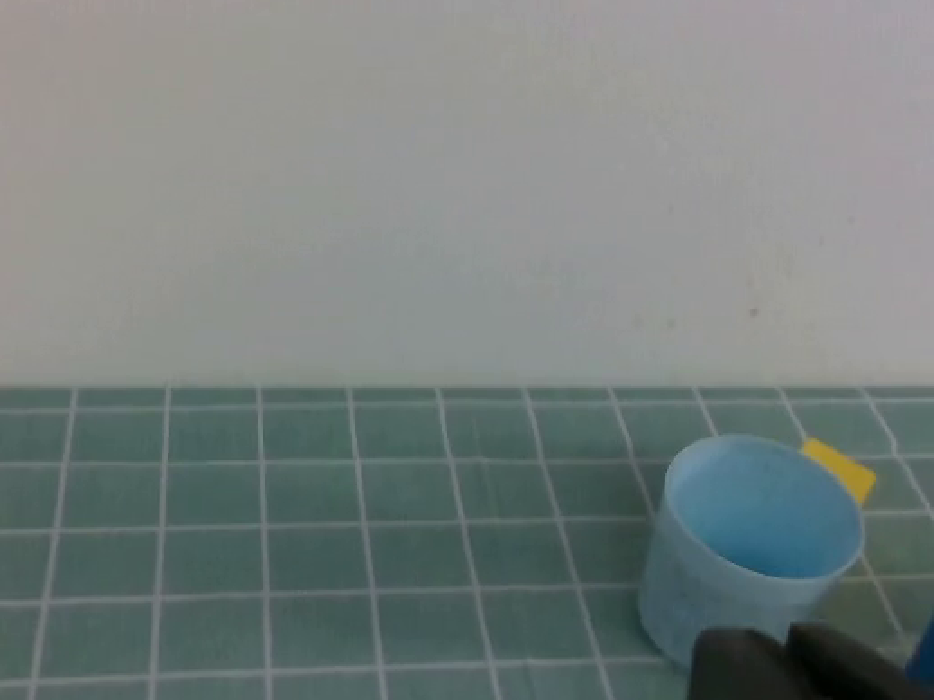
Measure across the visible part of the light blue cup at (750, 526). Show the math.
Actual size ≈ 10.6 cm
Endpoints: (654, 644), (808, 456)
Apparent size = √((808 - 654)² + (644 - 456)²) = 243 px
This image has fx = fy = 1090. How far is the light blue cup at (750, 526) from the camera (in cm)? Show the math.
Distance from the camera = focal length · actual size / apparent size = 1090 · 10.6 / 243 = 47.5 cm
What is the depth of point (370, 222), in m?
0.534
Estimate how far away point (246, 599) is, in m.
0.498
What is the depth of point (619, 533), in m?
0.544
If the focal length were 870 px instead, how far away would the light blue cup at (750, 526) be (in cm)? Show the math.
Distance from the camera = focal length · actual size / apparent size = 870 · 10.6 / 243 = 38.0 cm
